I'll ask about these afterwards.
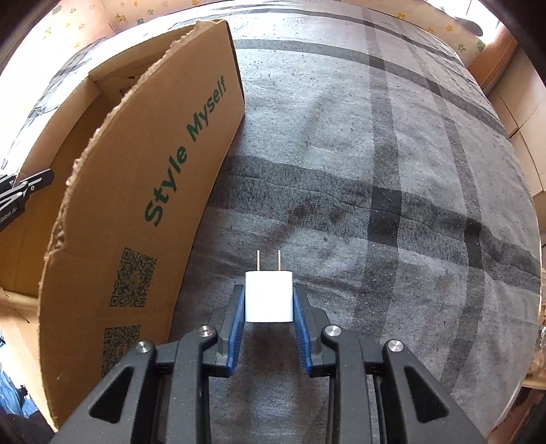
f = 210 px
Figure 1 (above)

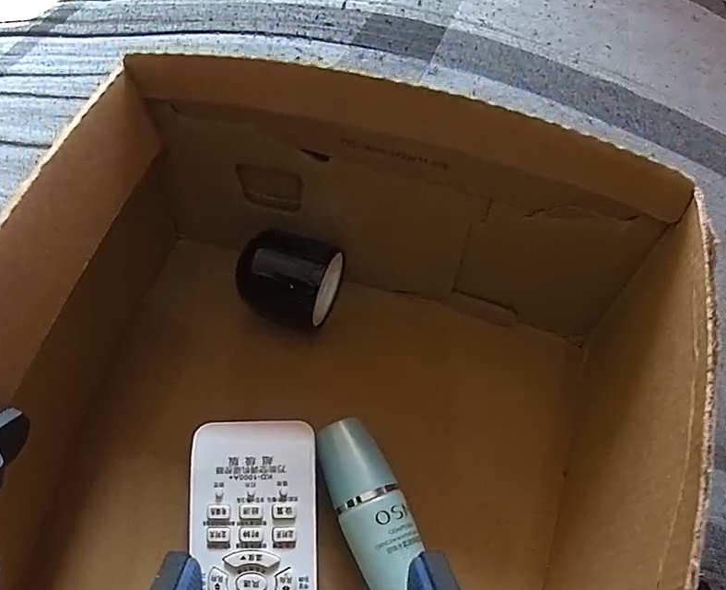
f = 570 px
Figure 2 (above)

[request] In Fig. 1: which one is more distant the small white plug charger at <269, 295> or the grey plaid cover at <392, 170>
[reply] The grey plaid cover lies farther out.
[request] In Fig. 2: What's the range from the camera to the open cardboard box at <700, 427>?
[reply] Approximately 5.0 inches.
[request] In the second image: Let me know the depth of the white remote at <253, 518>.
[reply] Estimated at 7.3 inches.
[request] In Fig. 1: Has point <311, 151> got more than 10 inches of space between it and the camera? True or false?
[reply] false
